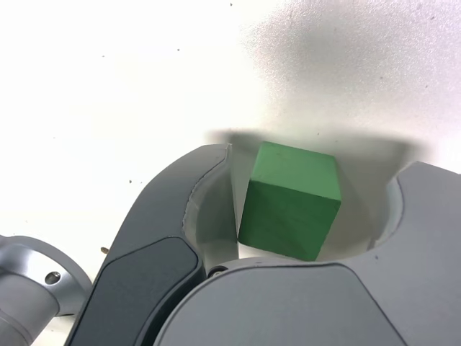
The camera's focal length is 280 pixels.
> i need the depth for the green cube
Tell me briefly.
The depth is 0.121 m.
